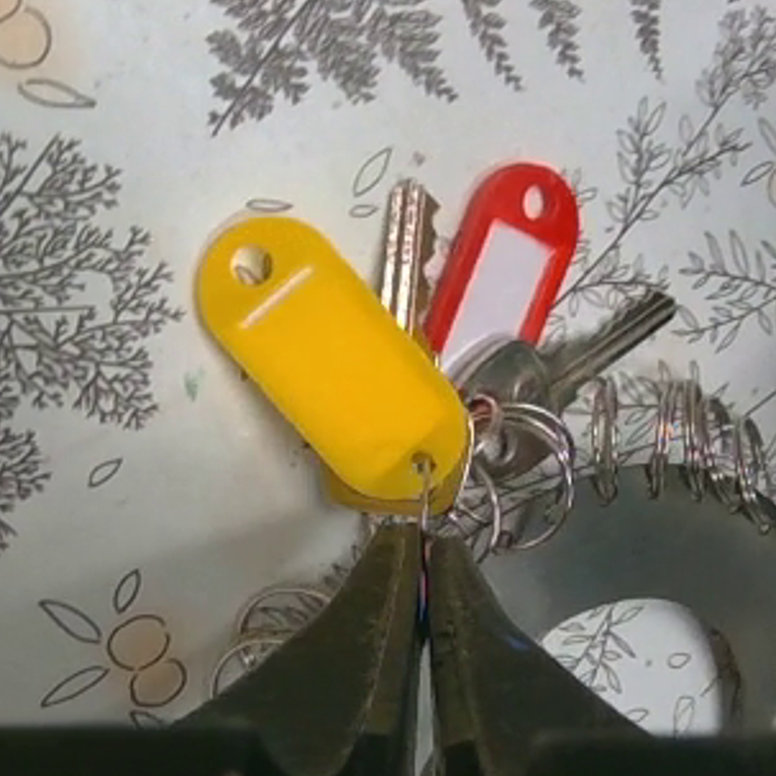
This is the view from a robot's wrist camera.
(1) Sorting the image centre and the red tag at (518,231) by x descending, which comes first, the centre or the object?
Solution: the object
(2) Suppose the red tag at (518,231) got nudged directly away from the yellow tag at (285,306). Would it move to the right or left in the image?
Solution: right
